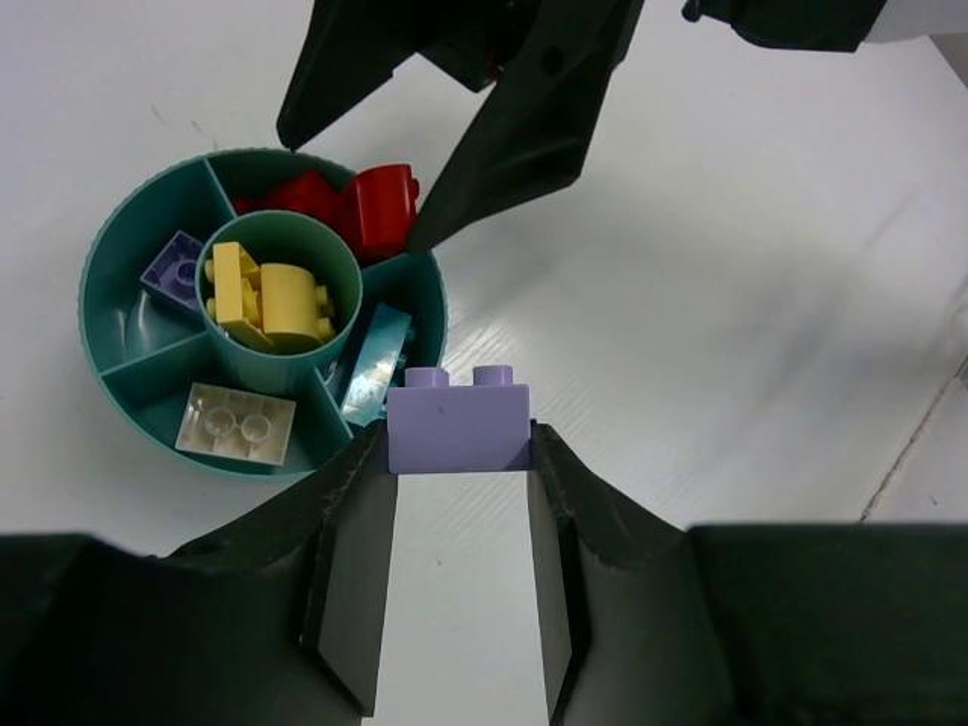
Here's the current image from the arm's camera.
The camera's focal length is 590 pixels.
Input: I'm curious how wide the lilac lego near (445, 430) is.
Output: 0.019 meters
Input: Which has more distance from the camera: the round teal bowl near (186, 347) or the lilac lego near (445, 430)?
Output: the round teal bowl
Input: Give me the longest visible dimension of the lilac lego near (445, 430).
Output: 0.031 meters
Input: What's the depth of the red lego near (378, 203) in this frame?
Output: 0.252 meters
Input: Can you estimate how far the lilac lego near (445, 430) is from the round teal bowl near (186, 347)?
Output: 0.159 meters
